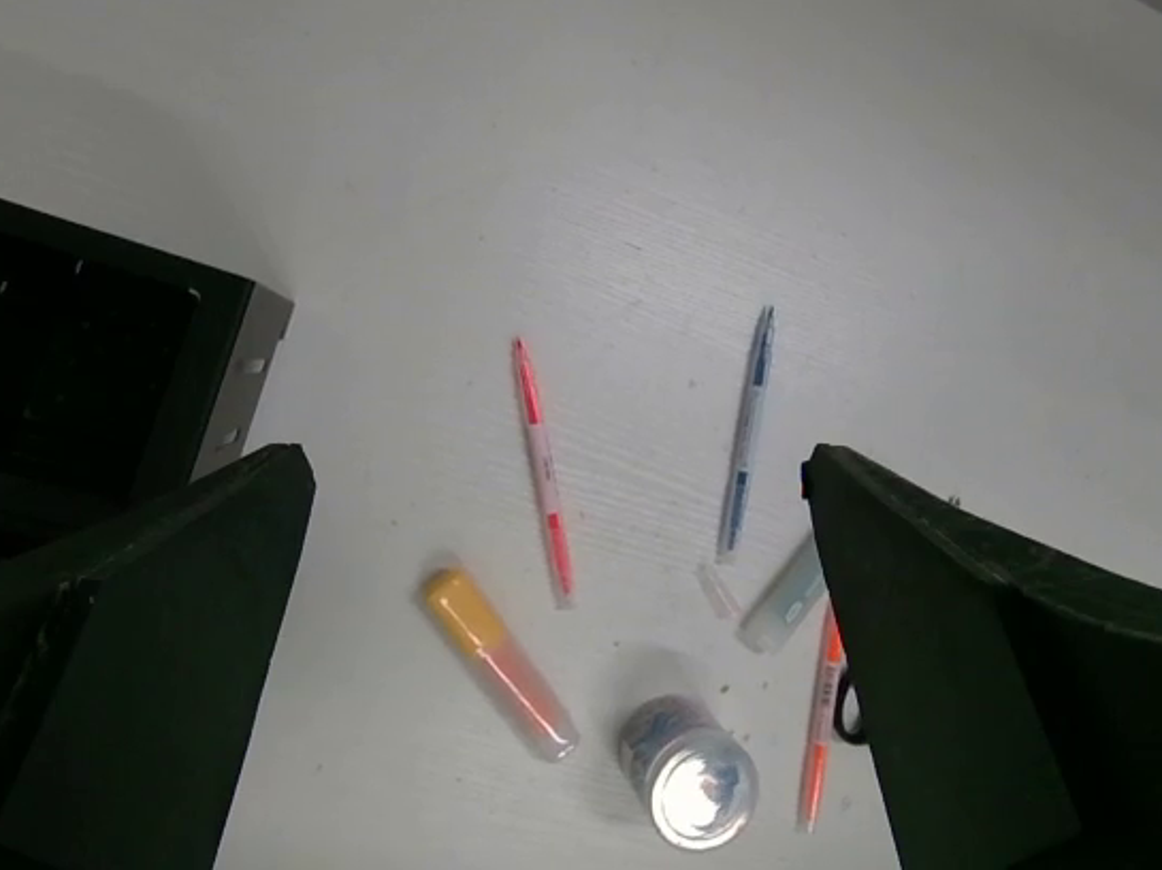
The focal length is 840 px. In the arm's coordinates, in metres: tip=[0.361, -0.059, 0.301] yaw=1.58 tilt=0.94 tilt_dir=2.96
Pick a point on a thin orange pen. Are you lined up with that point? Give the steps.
Thin orange pen: at (813, 732)
Going straight down, the gripper lands at: (441, 416)
Offset right in the picture: about 0.210 m
Offset up in the picture: about -0.188 m
Picture right, in the arm's axes = (cos(yaw), sin(yaw)) = (cos(1.58), sin(1.58)) = (-0.009, 1.000)
Picture up, in the arm's axes = (-sin(yaw), cos(yaw)) = (-1.000, -0.009)
Move = offset right * picture right + offset up * picture up = 0.210 * (-0.009, 1.000) + (-0.188) * (-1.000, -0.009) = (0.186, 0.212) m
Goal = tip + move = (0.361, -0.059) + (0.186, 0.212) = (0.547, 0.153) m
Distance to move = sqrt(0.186^2 + 0.212^2) = 0.282 m
Lined up (within 0.02 m)? 0.282 >= 0.02, so no
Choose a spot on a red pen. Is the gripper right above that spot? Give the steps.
Red pen: at (538, 448)
Going straight down, the gripper lands at: (441, 416)
Offset right in the picture: about 0.050 m
Offset up in the picture: about -0.018 m
Picture right, in the arm's axes = (cos(yaw), sin(yaw)) = (cos(1.58), sin(1.58)) = (-0.009, 1.000)
Picture up, in the arm's axes = (-sin(yaw), cos(yaw)) = (-1.000, -0.009)
Move = offset right * picture right + offset up * picture up = 0.050 * (-0.009, 1.000) + (-0.018) * (-1.000, -0.009) = (0.018, 0.050) m
Goal = tip + move = (0.361, -0.059) + (0.018, 0.050) = (0.379, -0.009) m
Distance to move = sqrt(0.018^2 + 0.050^2) = 0.053 m
Lined up (within 0.02 m)? 0.053 >= 0.02, so no
